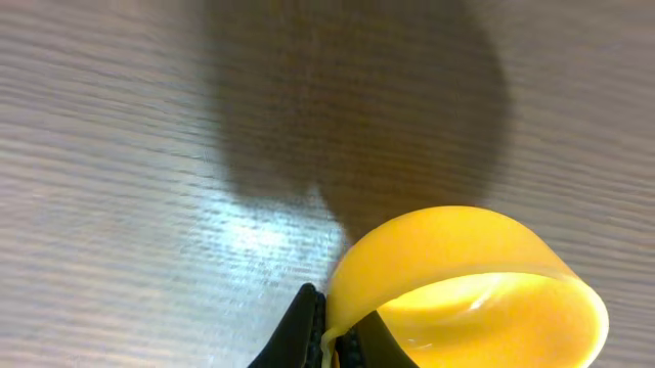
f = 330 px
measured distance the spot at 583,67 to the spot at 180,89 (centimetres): 12.4
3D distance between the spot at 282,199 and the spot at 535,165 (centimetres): 8.8
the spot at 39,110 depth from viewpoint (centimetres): 10.0
